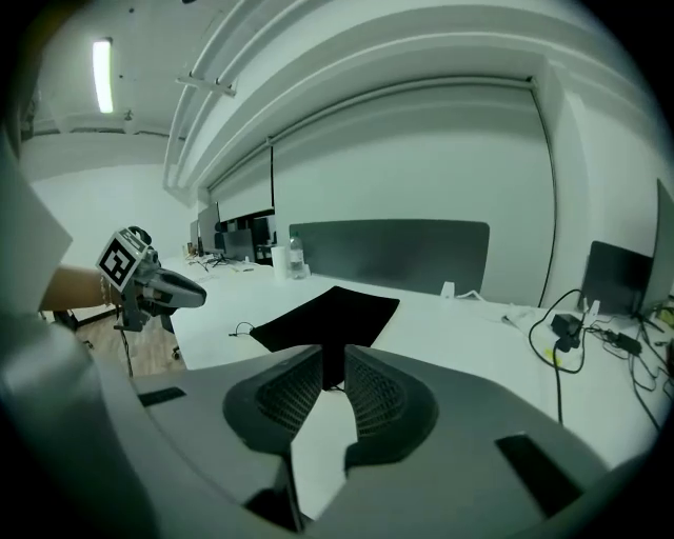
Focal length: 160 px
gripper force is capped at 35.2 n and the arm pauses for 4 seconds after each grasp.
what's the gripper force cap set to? 35.2 n
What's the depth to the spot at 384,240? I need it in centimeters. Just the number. 53.0
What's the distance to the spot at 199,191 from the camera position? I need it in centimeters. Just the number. 186.3
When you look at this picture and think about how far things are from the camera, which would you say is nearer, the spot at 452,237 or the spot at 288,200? spot at 452,237
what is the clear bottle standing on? the clear bottle is standing on the long white table.
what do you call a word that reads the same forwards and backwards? it's called a palindrome, like the word level.
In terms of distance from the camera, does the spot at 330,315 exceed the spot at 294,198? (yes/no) no
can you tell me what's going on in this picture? a gripper points at a dark piece of material on a long white table, with another marker-tagged gripper by someone's arm at the left and monitors and cables around the room.
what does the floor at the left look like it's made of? wood or wood-look planks
